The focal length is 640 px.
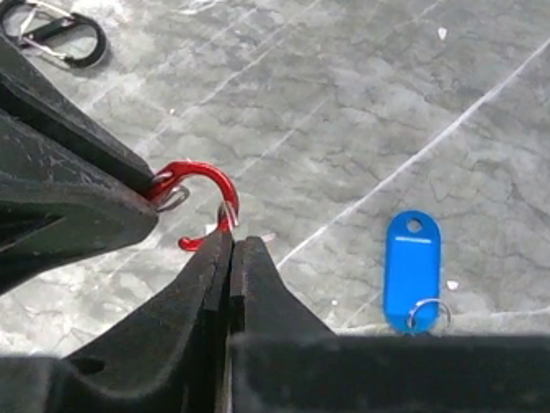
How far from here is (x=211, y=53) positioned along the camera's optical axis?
0.895 feet

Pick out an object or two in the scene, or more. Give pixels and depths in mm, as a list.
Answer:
- blue-tagged key (412, 248): 260 mm

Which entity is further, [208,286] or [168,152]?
[168,152]

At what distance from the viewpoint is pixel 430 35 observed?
0.910 feet

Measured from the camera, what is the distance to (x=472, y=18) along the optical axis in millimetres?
279

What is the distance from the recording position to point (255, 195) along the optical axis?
10.41 inches

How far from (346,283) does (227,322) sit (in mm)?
164

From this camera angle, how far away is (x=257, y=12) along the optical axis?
0.907ft

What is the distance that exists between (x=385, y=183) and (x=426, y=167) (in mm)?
19

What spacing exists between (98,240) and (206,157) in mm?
121

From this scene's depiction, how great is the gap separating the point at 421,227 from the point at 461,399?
23.5cm

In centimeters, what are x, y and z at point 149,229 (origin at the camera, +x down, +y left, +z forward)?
(0.5, 3.1, 15.8)

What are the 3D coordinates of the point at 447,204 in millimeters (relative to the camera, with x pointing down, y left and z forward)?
(-1, -71, 266)

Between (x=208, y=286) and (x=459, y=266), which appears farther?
(x=459, y=266)

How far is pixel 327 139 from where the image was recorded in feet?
0.881

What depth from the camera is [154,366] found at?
76 mm

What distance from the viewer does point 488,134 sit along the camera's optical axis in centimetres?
27.1
